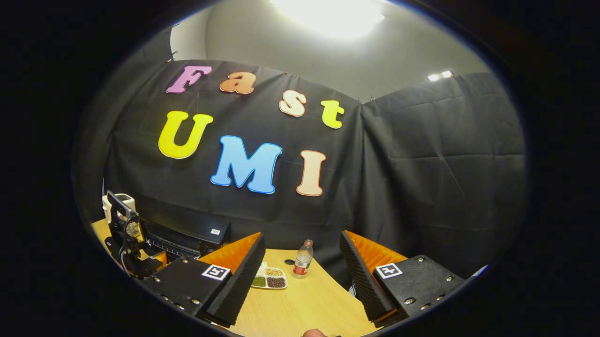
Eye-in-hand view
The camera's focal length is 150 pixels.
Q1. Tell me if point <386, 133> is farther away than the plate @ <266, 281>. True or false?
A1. True

